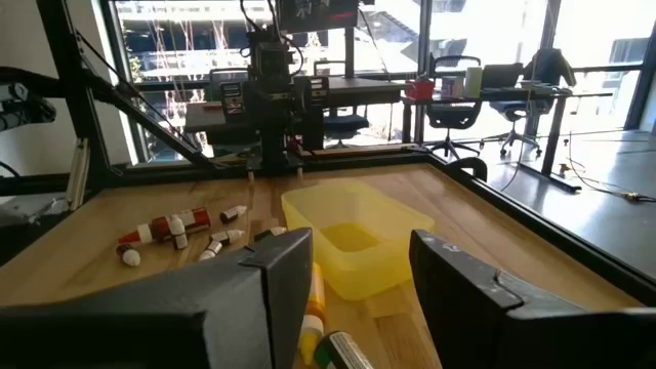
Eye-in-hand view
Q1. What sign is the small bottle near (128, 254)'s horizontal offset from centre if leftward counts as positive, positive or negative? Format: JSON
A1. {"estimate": "positive"}

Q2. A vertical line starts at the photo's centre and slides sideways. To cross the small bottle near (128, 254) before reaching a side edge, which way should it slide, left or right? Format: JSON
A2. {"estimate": "left"}

